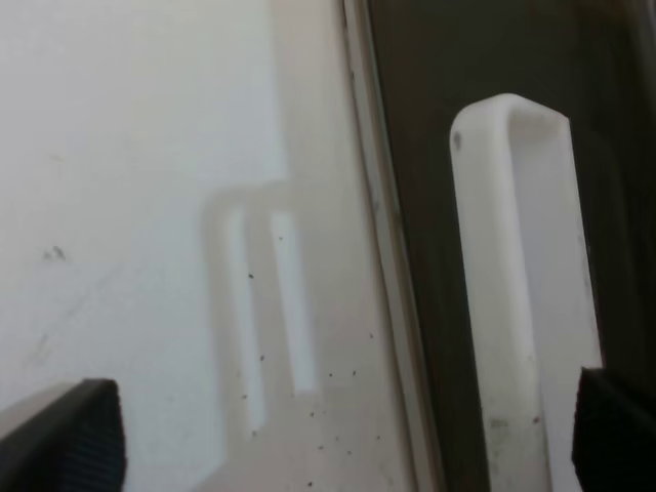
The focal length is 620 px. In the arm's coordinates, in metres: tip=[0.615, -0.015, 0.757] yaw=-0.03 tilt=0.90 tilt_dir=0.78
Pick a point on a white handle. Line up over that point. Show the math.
White handle: pixel (517, 267)
Going straight down, the gripper lands at: (243, 404)
Gap right in the image ≈ 0.022 m
Gap up in the image ≈ 0.028 m
Image right, in the arm's axes = (cos(yaw), sin(yaw)) = (cos(-0.03), sin(-0.03)) = (1.000, -0.030)
Image up, in the arm's axes = (-sin(yaw), cos(yaw)) = (0.030, 1.000)
Move = gap right · image right + gap up · image up = 0.022 · (1.000, -0.030) + 0.028 · (0.030, 1.000) = (0.023, 0.027) m
Goal = tip + move = (0.615, -0.015) + (0.023, 0.027) = (0.638, 0.012) m
Length of the move = √(0.023² + 0.027²) = 0.035 m
Lined up already (within 0.02 m)? 0.035 ≥ 0.02, so no
